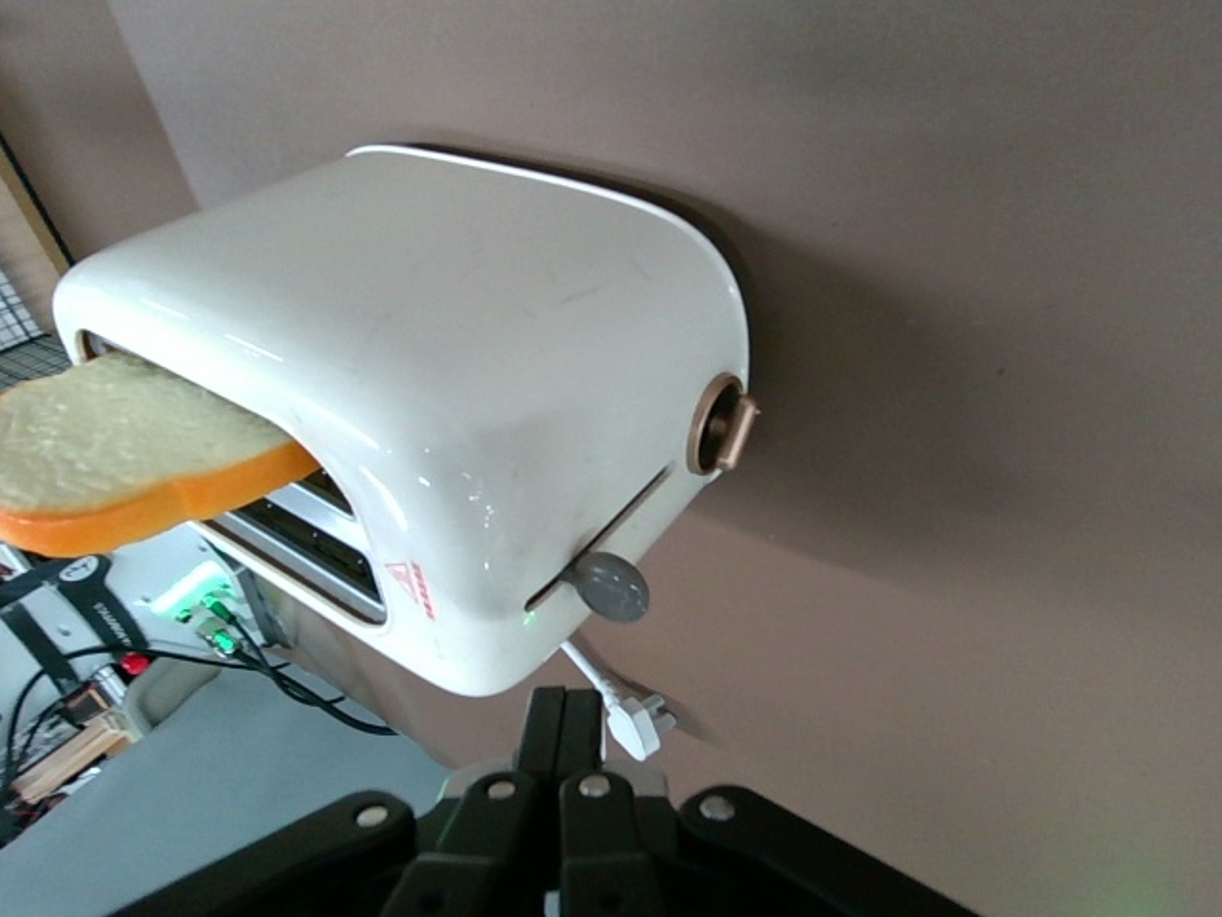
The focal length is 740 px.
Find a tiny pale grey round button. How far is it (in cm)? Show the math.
Location: (613, 587)
Edge pixels: (583, 558), (641, 616)
Size in pixels = √((641 - 583)² + (616 - 558)²) = 82 px
Actual size ≈ 2.4 cm
Distance = focal length × actual size / size in pixels = 740 × 2.4 / 82 = 21.7 cm
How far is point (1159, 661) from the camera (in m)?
0.272
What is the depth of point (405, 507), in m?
0.191
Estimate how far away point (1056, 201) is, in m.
0.213
